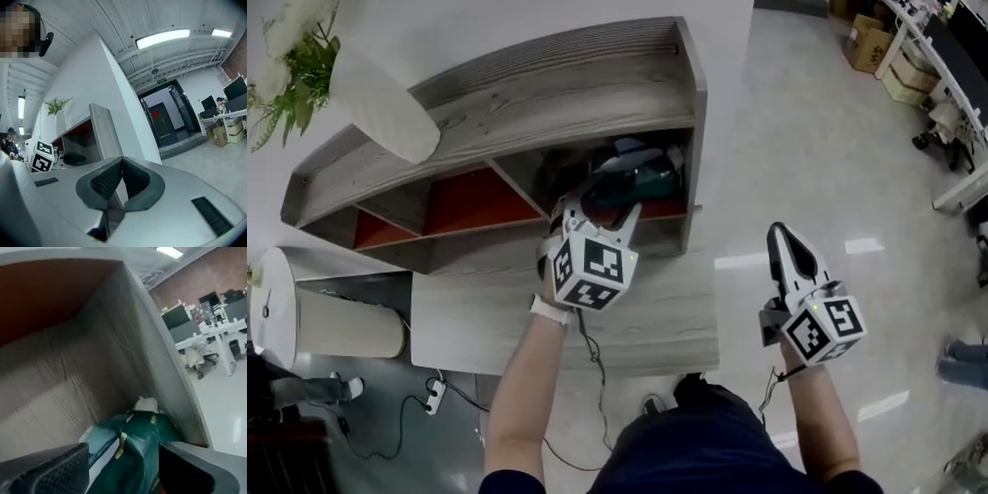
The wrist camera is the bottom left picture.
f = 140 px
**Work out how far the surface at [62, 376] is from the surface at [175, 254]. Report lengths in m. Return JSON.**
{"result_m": 4.11}

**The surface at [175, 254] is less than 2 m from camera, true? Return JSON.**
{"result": false}

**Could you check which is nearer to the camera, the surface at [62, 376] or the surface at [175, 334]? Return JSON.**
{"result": "surface at [62, 376]"}

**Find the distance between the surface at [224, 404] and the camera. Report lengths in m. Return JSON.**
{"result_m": 1.51}

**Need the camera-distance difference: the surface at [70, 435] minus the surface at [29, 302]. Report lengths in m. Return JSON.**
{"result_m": 0.07}

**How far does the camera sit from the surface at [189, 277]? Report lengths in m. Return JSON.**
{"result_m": 3.78}

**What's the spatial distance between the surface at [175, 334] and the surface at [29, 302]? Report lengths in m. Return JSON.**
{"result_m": 2.37}

